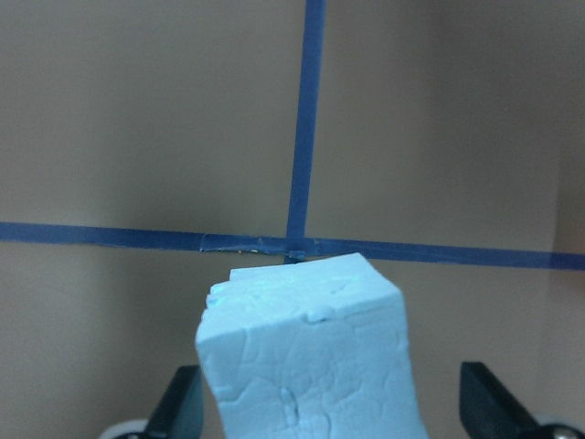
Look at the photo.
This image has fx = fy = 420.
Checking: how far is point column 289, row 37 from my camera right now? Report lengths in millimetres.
About 223 mm.
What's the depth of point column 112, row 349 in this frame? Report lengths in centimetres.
About 23.0 cm.
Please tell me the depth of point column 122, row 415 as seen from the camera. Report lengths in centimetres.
About 23.4 cm.
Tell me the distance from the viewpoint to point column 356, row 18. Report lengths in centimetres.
About 22.5 cm.
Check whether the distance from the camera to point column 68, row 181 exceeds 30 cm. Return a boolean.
False
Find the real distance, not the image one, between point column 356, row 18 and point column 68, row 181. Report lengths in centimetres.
About 17.4 cm.
